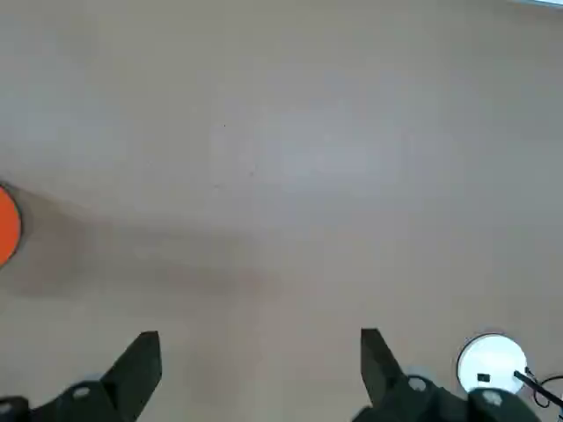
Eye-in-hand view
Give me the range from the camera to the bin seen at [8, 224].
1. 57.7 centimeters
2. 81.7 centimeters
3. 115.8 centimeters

1

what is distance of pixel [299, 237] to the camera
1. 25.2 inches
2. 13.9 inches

1

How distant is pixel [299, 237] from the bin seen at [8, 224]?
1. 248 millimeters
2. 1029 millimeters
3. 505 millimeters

3

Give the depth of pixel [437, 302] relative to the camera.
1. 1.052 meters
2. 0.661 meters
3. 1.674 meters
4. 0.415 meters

2

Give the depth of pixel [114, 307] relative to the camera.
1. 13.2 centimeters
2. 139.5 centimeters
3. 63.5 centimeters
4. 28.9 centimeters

3

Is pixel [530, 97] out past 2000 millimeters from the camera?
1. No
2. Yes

1

